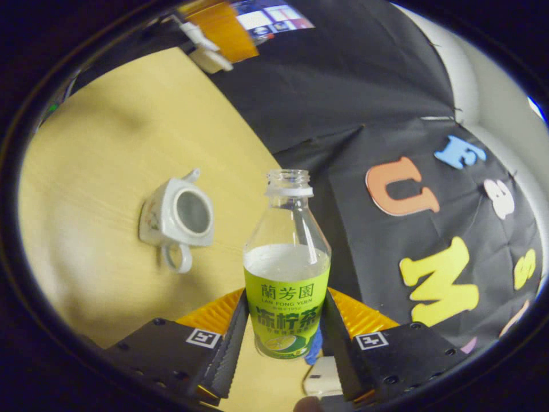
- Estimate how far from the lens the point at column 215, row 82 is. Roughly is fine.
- 79 cm
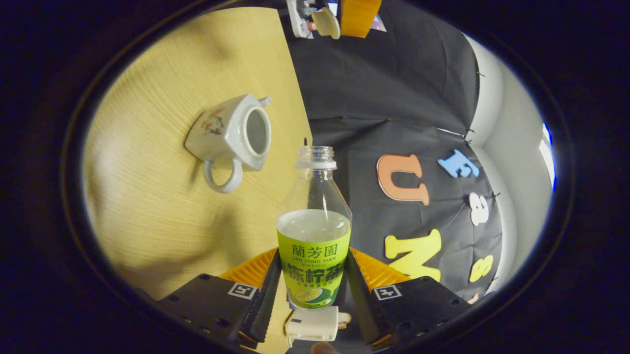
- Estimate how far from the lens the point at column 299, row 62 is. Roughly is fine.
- 71 cm
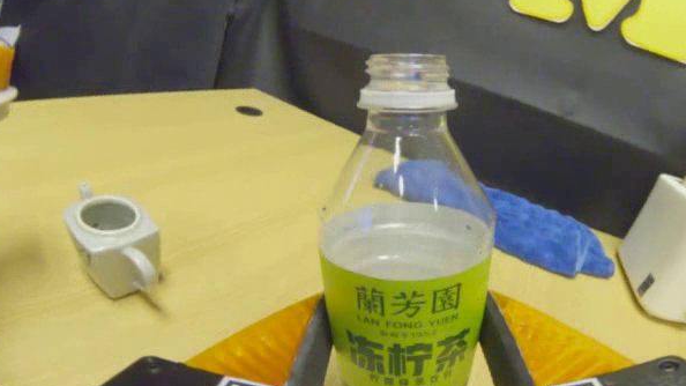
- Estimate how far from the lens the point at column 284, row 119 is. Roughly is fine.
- 80 cm
